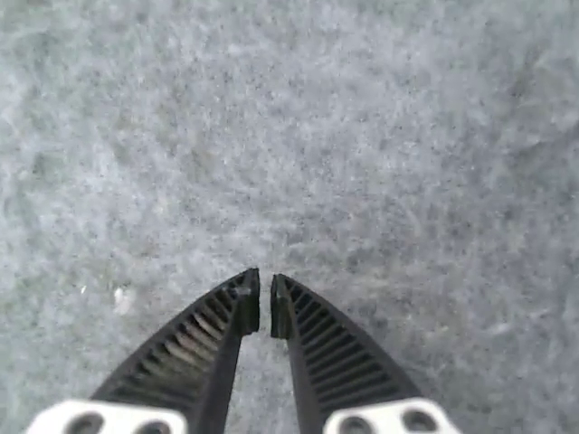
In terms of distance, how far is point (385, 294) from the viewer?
0.14 metres

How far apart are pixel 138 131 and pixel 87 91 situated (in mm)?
25

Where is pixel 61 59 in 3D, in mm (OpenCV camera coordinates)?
(-88, -59, 152)

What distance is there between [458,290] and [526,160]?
1.97 inches

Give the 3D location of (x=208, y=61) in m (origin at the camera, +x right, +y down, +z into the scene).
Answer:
(-0.033, -0.057, 0.149)

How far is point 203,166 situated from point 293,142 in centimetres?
3.3

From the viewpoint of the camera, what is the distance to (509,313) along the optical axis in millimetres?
133

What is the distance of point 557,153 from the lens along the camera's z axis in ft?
0.45

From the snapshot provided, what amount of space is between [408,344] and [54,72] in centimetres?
15.9

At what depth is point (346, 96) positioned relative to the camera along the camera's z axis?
146 mm

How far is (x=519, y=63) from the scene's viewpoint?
14.3 centimetres

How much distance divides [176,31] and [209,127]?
38 mm

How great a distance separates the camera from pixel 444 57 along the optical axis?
145 mm

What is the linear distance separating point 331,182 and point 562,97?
0.277 ft

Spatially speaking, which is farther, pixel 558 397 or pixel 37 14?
pixel 37 14

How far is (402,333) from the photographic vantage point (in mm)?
134

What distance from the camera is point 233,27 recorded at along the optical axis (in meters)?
0.15

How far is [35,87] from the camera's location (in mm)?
151

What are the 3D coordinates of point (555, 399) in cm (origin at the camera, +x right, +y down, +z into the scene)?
(8.1, 5.8, 12.9)
